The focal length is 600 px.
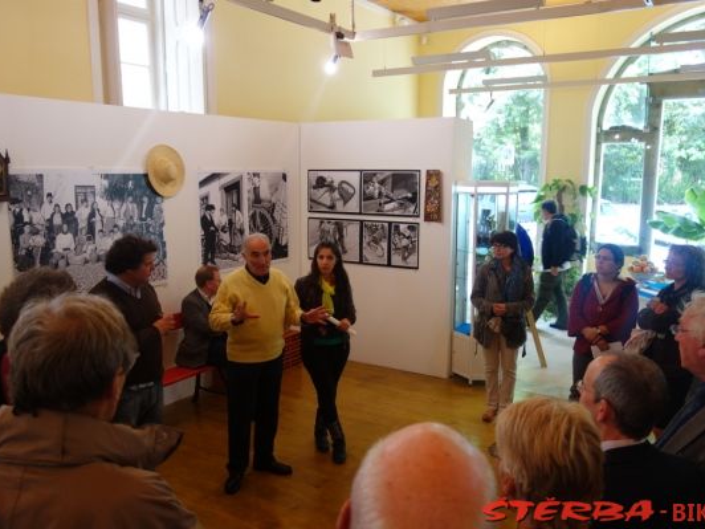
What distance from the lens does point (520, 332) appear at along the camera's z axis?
5.01 meters

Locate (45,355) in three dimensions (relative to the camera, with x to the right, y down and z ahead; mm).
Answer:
(-723, 216, 1424)

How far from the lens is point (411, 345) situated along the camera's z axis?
664 cm

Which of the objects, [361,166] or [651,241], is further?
[651,241]

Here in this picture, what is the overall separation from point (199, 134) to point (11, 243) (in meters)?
2.03

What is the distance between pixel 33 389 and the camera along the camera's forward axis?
1400 mm

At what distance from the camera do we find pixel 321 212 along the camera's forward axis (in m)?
6.99

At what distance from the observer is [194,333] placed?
5351mm

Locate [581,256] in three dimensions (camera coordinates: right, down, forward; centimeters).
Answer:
(314, -11, 816)

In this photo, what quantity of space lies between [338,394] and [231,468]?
1.97 m

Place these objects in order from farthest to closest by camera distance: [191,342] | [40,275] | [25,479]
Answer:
1. [191,342]
2. [40,275]
3. [25,479]

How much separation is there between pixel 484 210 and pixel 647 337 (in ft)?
8.30

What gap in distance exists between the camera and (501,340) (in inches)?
202

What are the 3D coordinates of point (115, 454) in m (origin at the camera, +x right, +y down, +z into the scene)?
(-0.56, 0.45, 1.43)

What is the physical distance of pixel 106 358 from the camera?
1479mm

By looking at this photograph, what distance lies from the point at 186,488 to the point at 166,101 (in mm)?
3805

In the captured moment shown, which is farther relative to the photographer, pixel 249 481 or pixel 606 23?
pixel 606 23

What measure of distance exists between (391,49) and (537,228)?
3742 mm

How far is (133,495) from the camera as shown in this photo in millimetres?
1391

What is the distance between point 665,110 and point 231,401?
7.91 metres

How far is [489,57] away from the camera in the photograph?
733 centimetres

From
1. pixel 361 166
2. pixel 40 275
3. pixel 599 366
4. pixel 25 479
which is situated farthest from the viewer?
pixel 361 166

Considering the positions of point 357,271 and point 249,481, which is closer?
point 249,481
